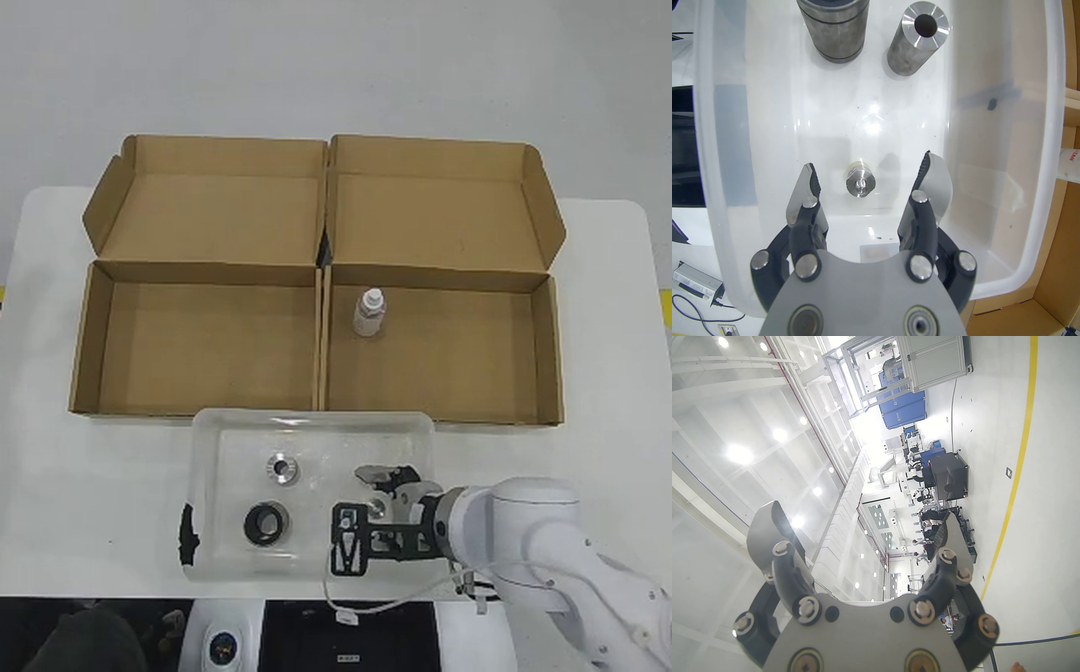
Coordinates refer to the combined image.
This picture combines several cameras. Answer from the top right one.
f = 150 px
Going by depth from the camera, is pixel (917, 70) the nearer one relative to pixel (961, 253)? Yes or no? no
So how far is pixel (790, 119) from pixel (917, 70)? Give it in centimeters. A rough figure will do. approximately 14 centimeters
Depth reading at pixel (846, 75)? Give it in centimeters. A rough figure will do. approximately 16 centimeters
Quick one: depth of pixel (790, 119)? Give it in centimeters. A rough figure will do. approximately 16 centimeters
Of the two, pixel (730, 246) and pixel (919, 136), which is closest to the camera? pixel (730, 246)
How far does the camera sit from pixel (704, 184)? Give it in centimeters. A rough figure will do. approximately 7 centimeters
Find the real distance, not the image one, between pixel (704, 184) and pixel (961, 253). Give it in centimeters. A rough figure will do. approximately 13 centimeters
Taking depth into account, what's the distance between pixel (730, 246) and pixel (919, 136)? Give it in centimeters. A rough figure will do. approximately 18 centimeters
